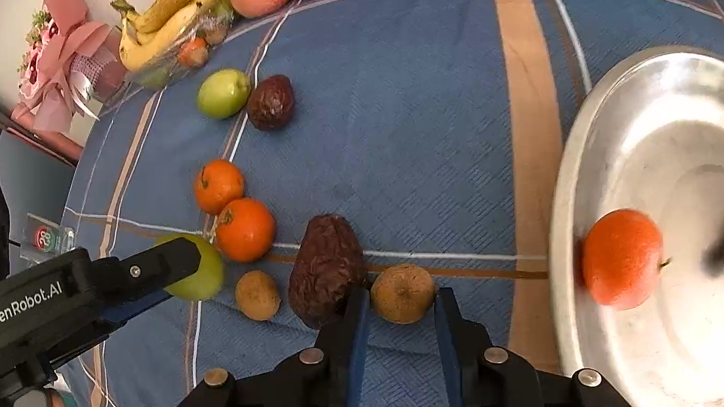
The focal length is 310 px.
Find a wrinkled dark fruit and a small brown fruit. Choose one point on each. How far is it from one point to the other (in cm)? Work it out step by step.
Wrinkled dark fruit: at (326, 269), depth: about 12.6 cm
Small brown fruit: at (403, 293), depth: about 11.0 cm
Gap across the image: about 3.2 cm
Depth gap = 12.6 - 11.0 = 1.6 cm
Straight-line distance = sqrt(gap across the image^2 + depth gap^2) = sqrt(3.2^2 + 1.6^2) = 3.6 cm
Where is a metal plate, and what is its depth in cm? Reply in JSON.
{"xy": [656, 111], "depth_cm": 11.5}
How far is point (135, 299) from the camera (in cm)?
8.7
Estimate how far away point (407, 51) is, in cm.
17.6
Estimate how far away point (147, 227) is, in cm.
21.8
